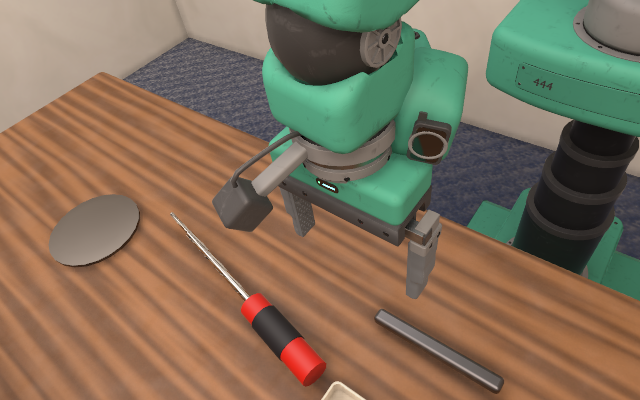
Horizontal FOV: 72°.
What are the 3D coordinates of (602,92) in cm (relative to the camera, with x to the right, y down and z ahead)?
(37.6, -14.3, 58.6)

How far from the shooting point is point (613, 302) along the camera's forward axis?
510 mm

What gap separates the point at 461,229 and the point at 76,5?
2.236m

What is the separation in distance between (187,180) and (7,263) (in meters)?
0.291

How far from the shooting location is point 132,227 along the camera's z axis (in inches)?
26.55

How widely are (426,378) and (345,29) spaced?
0.407m

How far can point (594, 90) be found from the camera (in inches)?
23.25

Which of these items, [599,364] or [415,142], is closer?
[415,142]

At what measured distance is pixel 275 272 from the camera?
59.6cm

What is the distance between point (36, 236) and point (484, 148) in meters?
1.516

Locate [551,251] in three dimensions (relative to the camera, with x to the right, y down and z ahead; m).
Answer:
(0.487, 0.108, 0.927)

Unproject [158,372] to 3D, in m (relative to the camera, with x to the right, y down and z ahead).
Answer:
(-0.192, 0.205, 0.523)

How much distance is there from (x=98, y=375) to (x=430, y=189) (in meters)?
0.464

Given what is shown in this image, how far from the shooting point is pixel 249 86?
222.2 cm

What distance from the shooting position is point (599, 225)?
2.861 ft

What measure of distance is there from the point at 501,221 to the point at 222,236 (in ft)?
3.153

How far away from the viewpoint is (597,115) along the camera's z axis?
61.1cm

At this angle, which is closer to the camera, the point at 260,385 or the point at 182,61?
the point at 260,385

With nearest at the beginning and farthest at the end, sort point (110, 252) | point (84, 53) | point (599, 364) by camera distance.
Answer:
point (599, 364)
point (110, 252)
point (84, 53)

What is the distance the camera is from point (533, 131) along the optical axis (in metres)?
1.664

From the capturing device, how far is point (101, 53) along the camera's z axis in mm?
2281

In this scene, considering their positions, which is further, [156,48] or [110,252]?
[156,48]

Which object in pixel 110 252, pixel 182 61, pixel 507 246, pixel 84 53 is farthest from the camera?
pixel 182 61
